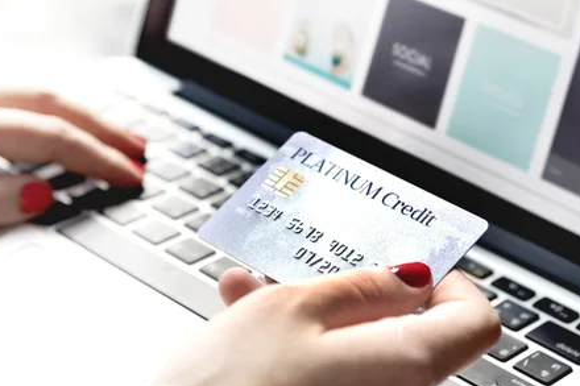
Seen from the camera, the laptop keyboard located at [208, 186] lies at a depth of 0.730 metres.
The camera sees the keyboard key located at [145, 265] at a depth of 0.679 metres.
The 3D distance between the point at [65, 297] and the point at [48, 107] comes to 0.104 metres.
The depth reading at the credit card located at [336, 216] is 0.609 metres.
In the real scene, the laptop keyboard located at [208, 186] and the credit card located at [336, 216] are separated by 0.129 metres, point to point.
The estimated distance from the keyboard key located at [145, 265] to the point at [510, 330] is 0.145 metres.
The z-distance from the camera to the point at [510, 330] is 0.656 metres.
